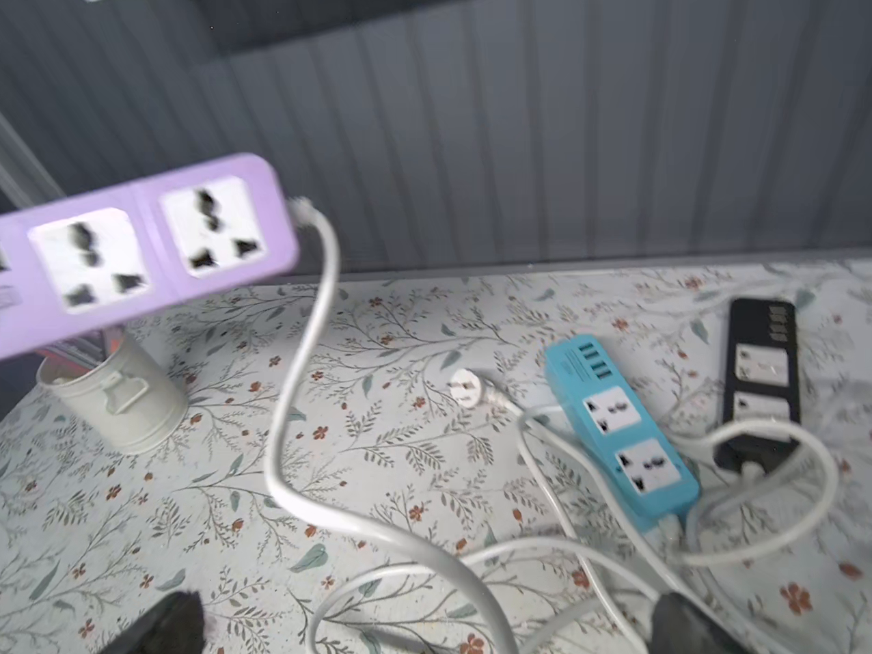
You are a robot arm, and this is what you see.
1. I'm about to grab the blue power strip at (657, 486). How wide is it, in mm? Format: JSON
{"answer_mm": 55}
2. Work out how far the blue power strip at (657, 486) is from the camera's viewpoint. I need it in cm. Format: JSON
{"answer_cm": 32.8}
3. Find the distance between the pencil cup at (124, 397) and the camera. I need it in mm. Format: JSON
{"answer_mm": 477}
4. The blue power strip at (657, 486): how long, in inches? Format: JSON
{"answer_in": 6.2}
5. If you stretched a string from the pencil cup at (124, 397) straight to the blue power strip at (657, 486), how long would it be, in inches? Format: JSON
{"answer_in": 19.8}
